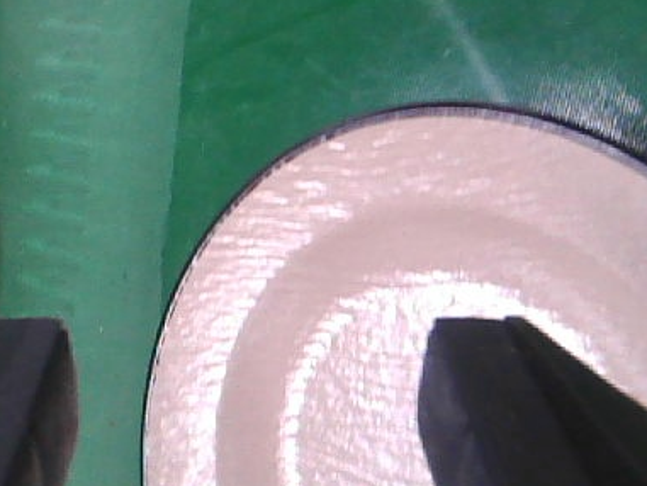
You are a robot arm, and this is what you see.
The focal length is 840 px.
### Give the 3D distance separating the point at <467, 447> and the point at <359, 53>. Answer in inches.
9.7 inches

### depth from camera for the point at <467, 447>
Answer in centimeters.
9.6 centimeters

